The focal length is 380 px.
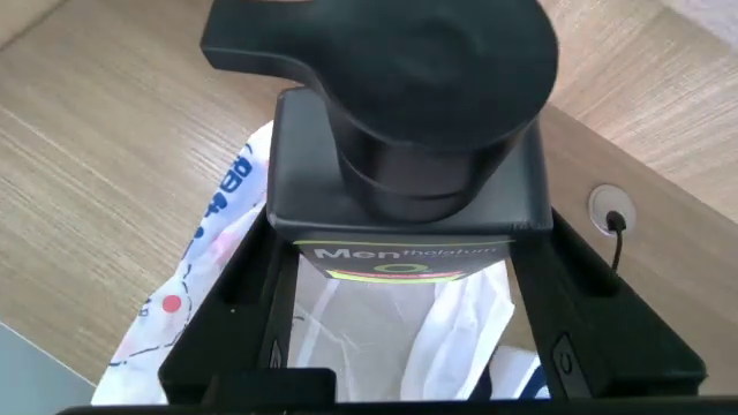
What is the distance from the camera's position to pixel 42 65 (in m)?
0.350

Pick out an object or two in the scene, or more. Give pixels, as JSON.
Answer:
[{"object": "label band", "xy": [398, 269]}]

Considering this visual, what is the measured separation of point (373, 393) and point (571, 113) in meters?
0.366

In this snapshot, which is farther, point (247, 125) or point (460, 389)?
point (247, 125)

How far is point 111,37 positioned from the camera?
0.372 metres

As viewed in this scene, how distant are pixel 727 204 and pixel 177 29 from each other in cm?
63.4

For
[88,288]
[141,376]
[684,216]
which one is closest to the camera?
[141,376]

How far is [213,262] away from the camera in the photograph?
0.919ft

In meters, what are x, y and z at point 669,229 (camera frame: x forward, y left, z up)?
(0.459, -0.373, -0.029)

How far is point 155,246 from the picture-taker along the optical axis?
32.6 cm

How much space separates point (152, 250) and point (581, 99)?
45.4 cm

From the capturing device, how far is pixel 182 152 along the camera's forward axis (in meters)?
0.354

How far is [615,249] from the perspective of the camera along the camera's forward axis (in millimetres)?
430

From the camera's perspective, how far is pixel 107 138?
34.4cm

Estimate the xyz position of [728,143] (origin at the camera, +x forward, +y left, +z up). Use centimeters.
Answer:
(36.2, -35.1, 6.1)

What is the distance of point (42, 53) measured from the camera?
35.3 centimetres

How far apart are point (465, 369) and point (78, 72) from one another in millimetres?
436

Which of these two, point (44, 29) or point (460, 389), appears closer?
point (460, 389)
